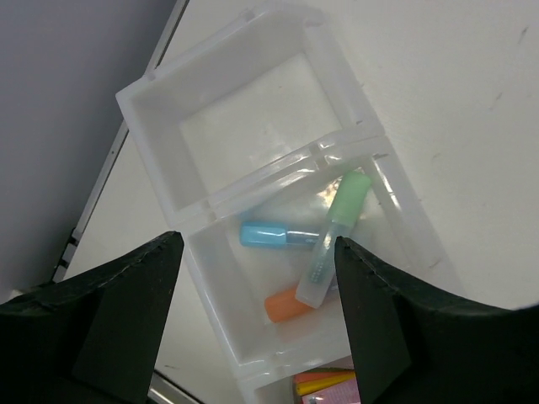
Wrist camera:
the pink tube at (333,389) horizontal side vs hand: right
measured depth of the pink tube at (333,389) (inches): 10.2
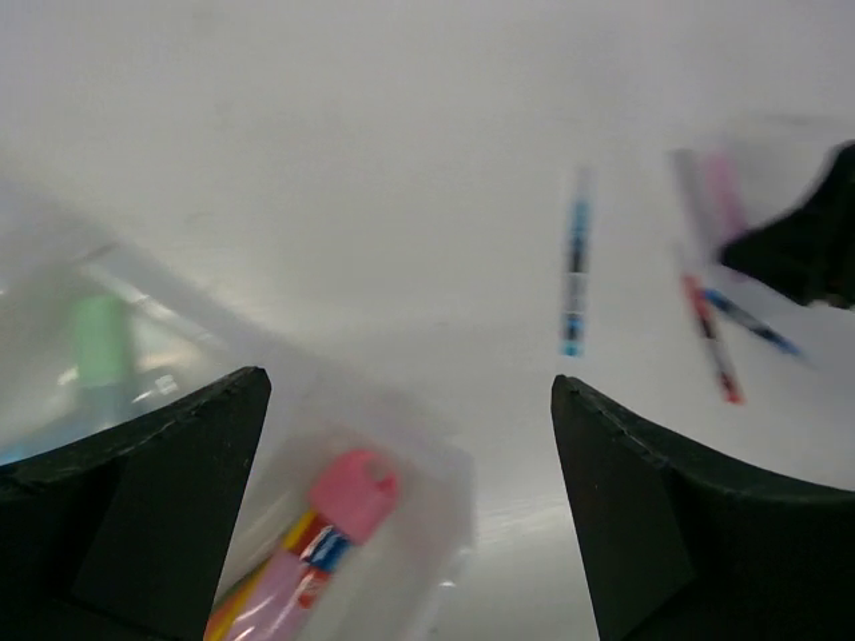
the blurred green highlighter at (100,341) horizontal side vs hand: left
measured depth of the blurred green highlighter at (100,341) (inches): 10.8
